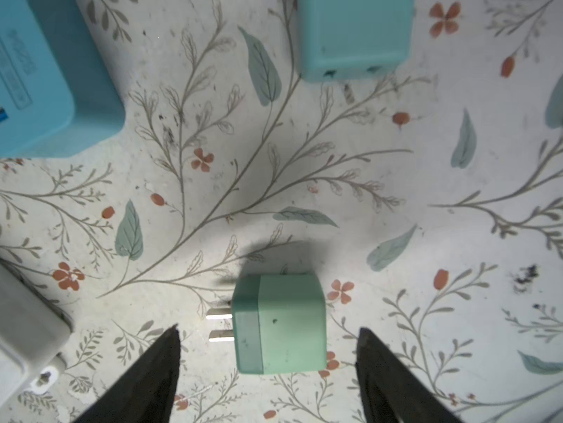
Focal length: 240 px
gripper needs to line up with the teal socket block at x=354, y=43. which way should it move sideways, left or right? Right
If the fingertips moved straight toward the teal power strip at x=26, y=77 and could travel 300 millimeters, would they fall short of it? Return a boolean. False
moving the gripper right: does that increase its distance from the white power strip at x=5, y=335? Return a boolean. True
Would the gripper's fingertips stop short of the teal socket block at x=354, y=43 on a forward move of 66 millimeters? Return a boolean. False
